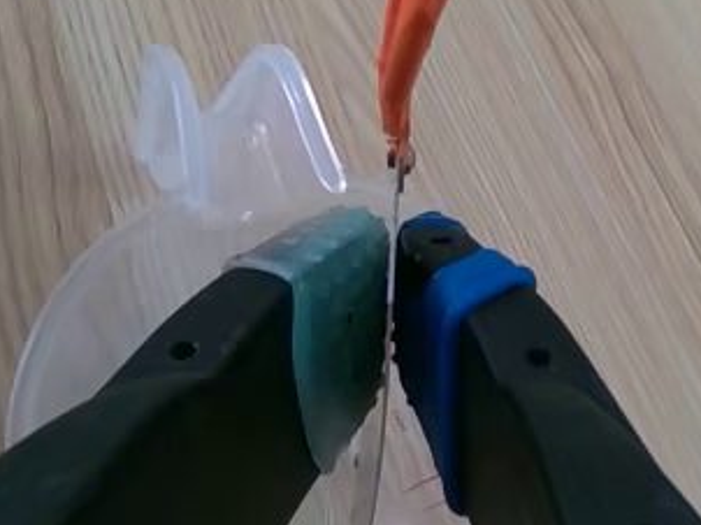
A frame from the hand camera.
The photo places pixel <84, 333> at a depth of 23.1 centimeters.
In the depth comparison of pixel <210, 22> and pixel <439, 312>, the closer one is pixel <439, 312>.
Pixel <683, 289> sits 29.2 centimeters from the camera.
